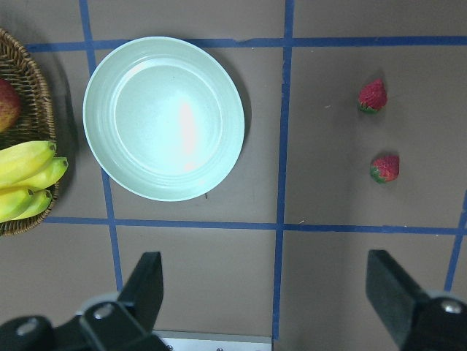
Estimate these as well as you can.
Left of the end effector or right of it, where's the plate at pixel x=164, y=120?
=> Pretty sure it's left.
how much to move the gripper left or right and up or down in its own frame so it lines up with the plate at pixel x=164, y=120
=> You'd move 0.111 m to the left and 0.050 m up.
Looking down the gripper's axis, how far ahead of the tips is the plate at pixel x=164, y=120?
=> The plate at pixel x=164, y=120 is 0.279 m ahead.
